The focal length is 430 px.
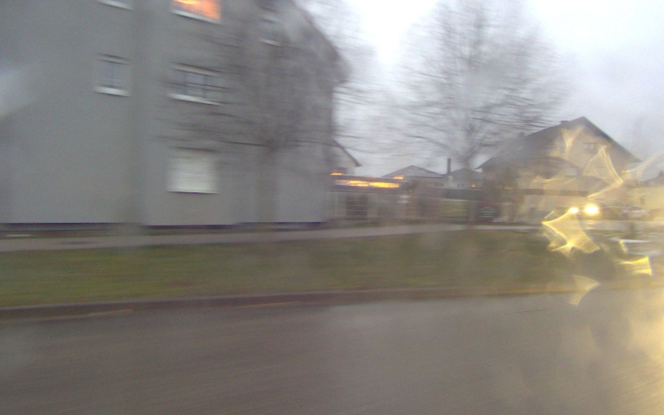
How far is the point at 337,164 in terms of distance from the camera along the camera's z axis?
9171 millimetres

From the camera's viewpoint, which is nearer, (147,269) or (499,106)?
(147,269)

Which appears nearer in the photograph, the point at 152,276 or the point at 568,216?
the point at 152,276

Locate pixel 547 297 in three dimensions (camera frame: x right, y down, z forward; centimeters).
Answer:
(350, 140, 711)

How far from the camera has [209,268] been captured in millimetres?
8139

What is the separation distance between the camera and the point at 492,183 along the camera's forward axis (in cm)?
2218

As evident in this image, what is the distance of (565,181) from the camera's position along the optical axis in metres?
51.8

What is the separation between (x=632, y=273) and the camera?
9382 mm

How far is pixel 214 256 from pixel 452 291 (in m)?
4.88

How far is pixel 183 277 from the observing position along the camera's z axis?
744 cm

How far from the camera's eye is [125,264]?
329 inches

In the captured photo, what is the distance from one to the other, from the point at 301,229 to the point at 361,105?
744 cm

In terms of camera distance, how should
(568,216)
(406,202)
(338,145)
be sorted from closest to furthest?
(338,145)
(406,202)
(568,216)

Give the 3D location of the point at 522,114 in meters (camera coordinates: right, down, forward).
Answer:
(5.80, -2.74, 13.29)

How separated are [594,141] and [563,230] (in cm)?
4137

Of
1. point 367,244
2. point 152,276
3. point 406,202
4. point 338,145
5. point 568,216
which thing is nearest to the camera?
point 152,276

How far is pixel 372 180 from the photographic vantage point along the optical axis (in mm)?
20051

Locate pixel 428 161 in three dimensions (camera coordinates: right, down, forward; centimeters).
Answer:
(302, -139, 1370)

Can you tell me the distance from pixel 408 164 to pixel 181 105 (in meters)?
7.82

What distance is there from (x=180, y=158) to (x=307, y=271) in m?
8.47

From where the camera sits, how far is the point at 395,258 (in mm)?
9590

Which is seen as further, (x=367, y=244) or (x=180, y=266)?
(x=367, y=244)

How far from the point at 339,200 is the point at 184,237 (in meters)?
7.22
